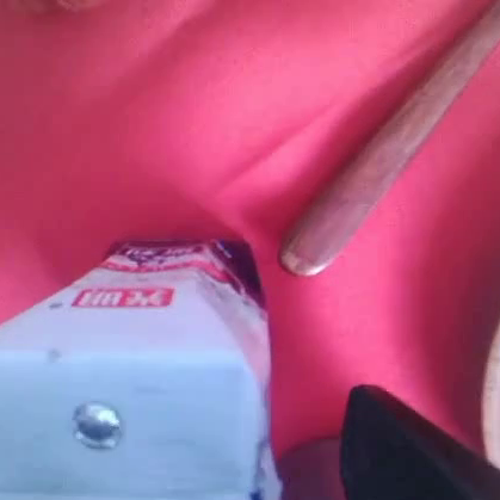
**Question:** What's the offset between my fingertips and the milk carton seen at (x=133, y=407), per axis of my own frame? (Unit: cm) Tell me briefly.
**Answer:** Approximately 0.6 cm left, 2.7 cm up and 3.2 cm back.

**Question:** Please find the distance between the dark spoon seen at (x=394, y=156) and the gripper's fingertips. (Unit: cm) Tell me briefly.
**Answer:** Looks like 9.8 cm.

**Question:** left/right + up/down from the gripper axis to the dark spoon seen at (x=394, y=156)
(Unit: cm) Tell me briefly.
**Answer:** Shift 6.2 cm right and 4.4 cm up.

